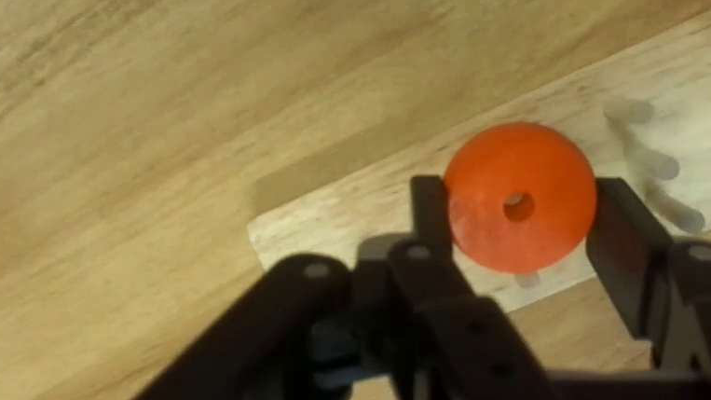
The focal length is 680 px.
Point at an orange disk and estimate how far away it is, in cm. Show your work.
Position in the image: (520, 162)
Edge pixels: (512, 123), (532, 273)
Apparent span = √((532 − 512)² + (273 − 123)²) = 151 px
Actual span ≈ 3.6 cm
Distance from the camera = focal length × actual span ÷ apparent span = 680 × 3.6 ÷ 151 = 16.2 cm
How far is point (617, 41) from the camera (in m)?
0.19
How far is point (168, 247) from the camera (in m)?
0.21
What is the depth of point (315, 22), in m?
0.20
